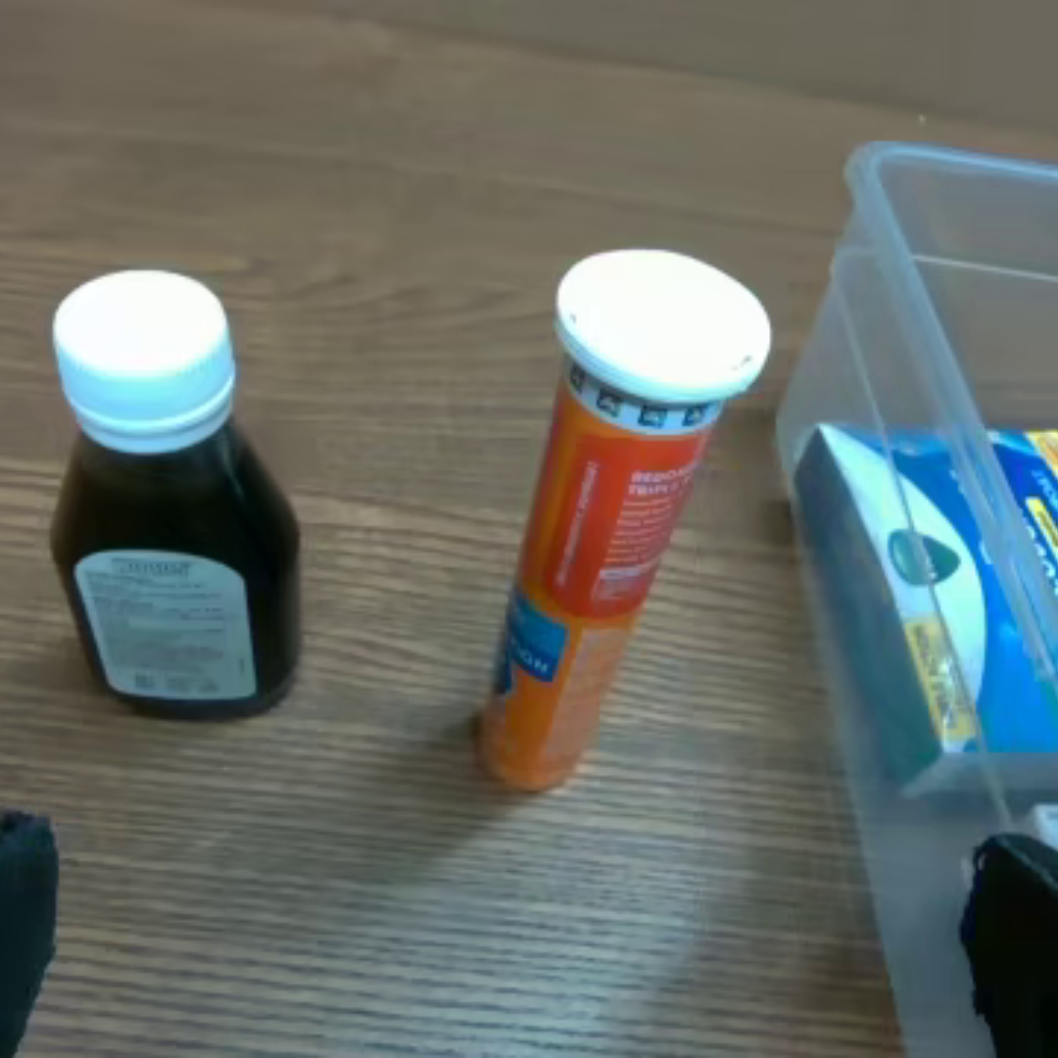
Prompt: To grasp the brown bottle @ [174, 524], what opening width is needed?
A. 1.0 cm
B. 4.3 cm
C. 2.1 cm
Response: B. 4.3 cm

